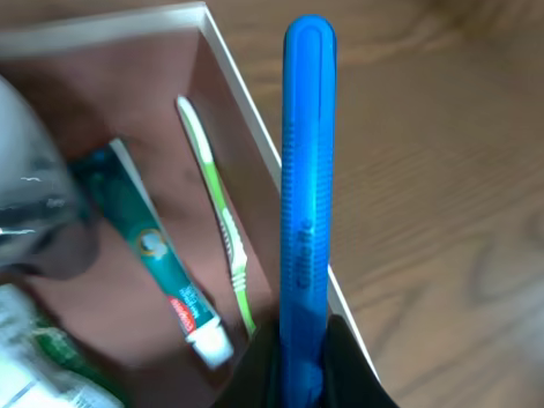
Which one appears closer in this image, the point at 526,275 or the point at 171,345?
the point at 171,345

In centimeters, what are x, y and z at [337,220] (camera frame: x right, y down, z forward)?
(4.8, 1.2, 27.3)

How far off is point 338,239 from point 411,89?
0.15 meters

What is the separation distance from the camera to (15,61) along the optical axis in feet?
0.53

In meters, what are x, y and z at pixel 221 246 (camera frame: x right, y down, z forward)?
(-0.032, 0.027, 0.242)

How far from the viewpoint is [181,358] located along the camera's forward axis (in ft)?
0.72

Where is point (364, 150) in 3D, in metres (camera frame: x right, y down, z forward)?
(0.073, -0.042, 0.293)

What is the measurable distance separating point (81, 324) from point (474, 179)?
316mm

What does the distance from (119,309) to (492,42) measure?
41.5 centimetres

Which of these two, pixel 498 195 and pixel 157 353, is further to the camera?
pixel 498 195

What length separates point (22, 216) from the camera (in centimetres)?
12.6

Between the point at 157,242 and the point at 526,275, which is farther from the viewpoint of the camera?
the point at 526,275

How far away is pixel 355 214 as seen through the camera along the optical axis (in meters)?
0.28

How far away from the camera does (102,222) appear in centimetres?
22.4

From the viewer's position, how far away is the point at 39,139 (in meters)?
0.13

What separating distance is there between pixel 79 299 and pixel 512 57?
17.41 inches

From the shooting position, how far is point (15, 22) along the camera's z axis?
0.781ft

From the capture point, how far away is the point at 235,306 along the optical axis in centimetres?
23.6

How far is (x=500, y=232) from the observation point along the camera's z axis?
1.039ft

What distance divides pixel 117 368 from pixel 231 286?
7.7 centimetres

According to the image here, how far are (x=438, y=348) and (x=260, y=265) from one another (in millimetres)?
151

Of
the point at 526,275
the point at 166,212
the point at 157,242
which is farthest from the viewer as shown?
the point at 526,275

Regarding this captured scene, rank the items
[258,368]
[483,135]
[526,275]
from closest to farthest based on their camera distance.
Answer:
[258,368] → [526,275] → [483,135]
